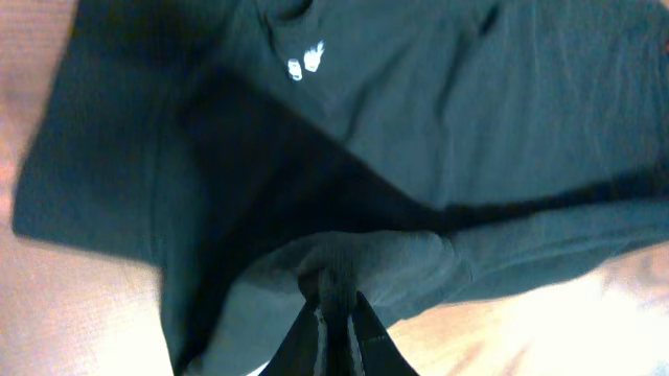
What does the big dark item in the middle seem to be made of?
Fabric
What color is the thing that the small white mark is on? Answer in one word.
Blue
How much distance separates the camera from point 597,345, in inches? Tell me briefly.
Along the camera's viewing axis, point 597,345 is 13.7 inches out.
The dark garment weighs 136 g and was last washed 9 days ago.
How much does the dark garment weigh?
The dark garment weighs 136 g.
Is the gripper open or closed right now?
The gripper looks closed, with its tips together at the bottom of the view.
